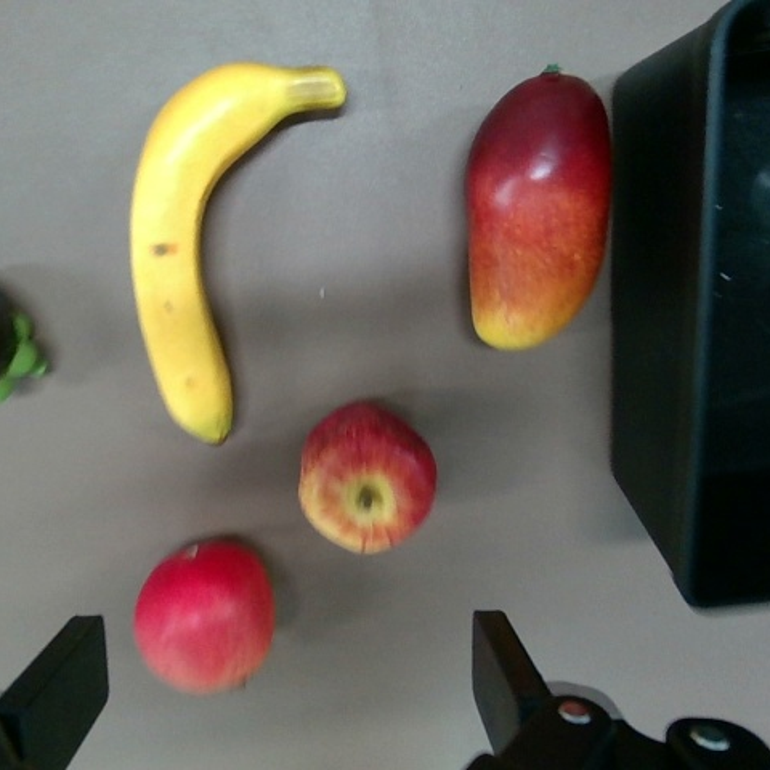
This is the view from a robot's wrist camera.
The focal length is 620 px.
To move the banana at [180, 241] onto the spot of the apple at [368, 478] by the shortest path, which way does it go in the image, left or right?
A) right
B) left
A
Rotating the picture 90 degrees counterclockwise, which would sit farther right, the apple at [368, 478] or the banana at [180, 241]?
A) the apple
B) the banana
A
If the apple at [368, 478] were nudged slightly to the right from the camera's view, would the apple at [368, 478] and the plain red fruit at [202, 613] end up further apart or closer together?
A) further apart
B) closer together
A
If the box at [737, 321] were slid straight up to the top edge of the photo, would it still be in the right half?
A) no
B) yes
B
